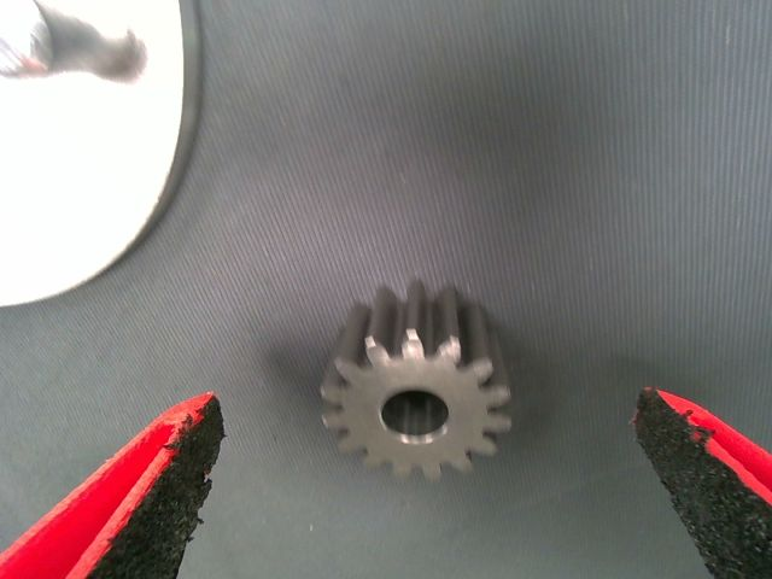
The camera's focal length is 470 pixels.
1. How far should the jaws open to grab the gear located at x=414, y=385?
Around 3.9 cm across.
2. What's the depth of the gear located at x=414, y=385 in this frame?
9.4 cm.
